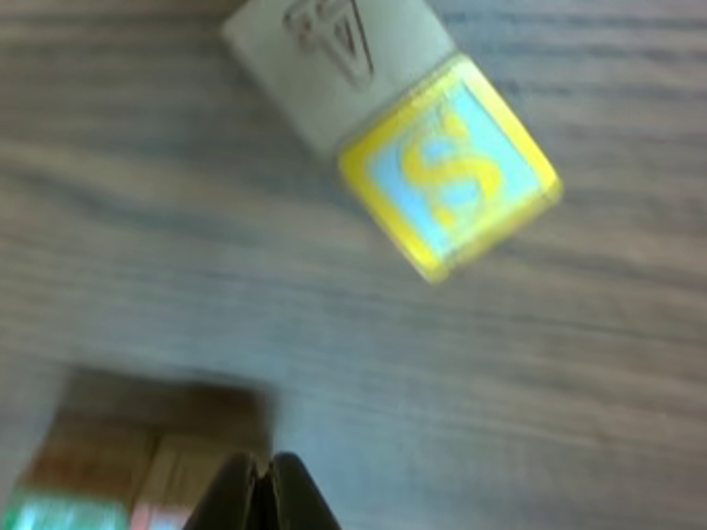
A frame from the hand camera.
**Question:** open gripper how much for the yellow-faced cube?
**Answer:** Roughly 3 centimeters.

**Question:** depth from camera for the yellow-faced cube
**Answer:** Roughly 12 centimeters.

